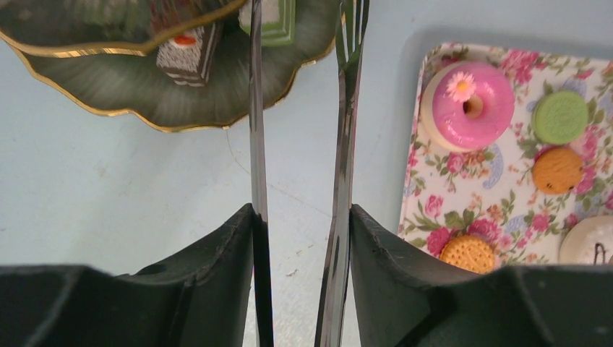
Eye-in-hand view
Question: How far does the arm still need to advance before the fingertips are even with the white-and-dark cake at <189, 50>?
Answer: Roughly 4.0 inches ahead of the tips.

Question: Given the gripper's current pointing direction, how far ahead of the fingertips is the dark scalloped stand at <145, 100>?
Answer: 3.7 inches more.

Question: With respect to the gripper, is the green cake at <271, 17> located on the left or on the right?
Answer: Pretty sure it's left.

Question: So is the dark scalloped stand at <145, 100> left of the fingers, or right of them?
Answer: Left, that's it.

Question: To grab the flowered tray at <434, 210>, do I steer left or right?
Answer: My answer: right.

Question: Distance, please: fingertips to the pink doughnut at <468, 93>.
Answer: 6.3 inches in a straight line.

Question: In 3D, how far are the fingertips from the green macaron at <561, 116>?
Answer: The fingertips are 10.0 inches from the green macaron at <561, 116>.

